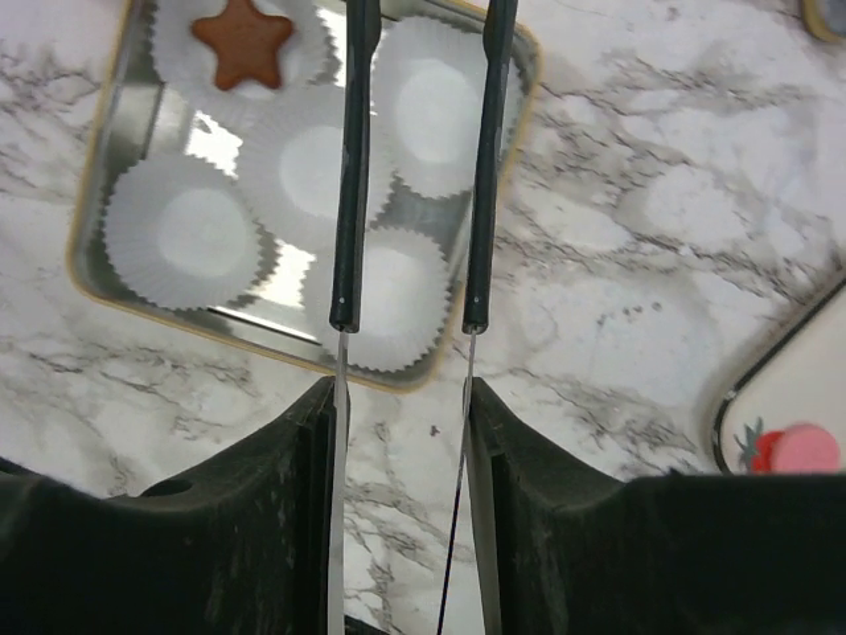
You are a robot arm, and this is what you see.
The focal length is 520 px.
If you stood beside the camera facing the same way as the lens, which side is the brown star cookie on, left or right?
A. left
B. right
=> A
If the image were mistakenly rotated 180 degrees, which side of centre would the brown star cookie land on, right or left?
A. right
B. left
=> A
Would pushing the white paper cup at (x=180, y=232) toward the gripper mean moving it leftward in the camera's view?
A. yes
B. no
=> B
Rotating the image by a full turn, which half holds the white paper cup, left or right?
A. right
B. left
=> B
